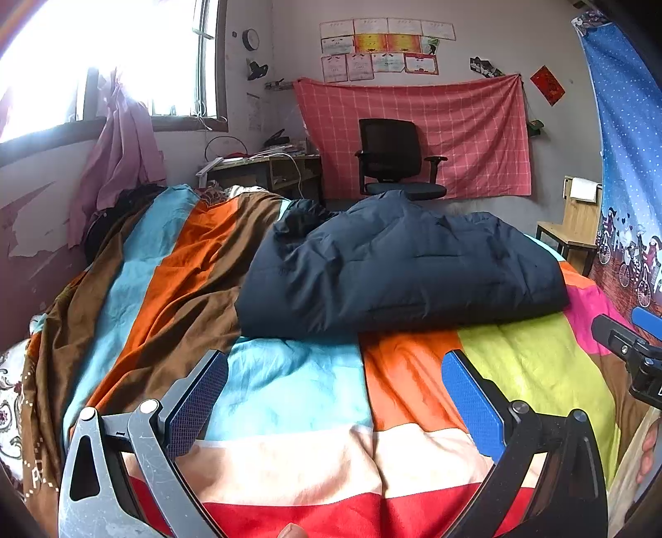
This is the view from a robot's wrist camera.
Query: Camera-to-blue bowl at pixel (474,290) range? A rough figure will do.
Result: No blue bowl in view, so I can't say.
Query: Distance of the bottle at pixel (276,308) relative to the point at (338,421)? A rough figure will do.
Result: I don't see a bottle.
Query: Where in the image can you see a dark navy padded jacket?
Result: (396,265)
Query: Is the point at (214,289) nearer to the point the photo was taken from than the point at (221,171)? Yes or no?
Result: Yes.
